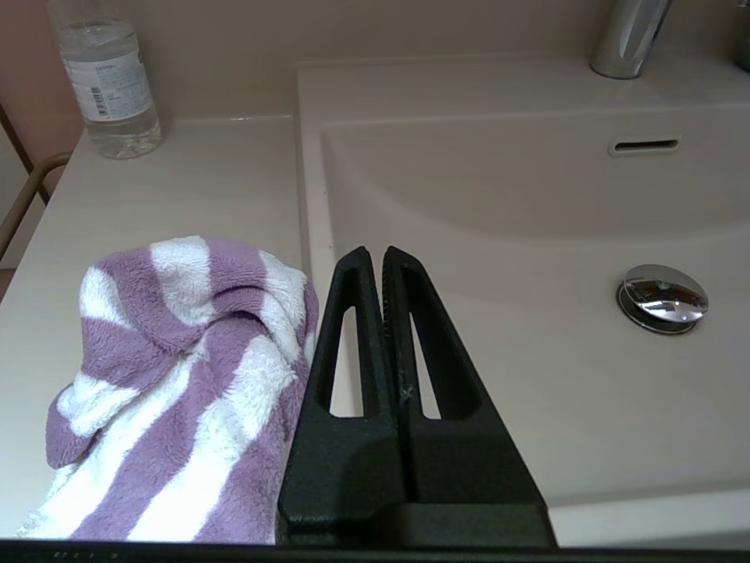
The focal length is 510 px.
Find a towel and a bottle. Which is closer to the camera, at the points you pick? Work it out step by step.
Towel: pixel (176, 407), depth ~ 22.5 cm
Bottle: pixel (97, 36), depth ~ 39.6 cm
Comparison: 22.5 < 39.6
Closer to the camera: towel
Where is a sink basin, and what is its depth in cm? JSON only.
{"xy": [544, 174], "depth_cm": 44.6}
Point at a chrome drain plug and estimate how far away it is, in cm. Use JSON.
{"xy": [662, 299], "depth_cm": 40.5}
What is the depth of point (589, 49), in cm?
49.7
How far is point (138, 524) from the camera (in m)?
0.203
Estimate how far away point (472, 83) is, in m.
0.462
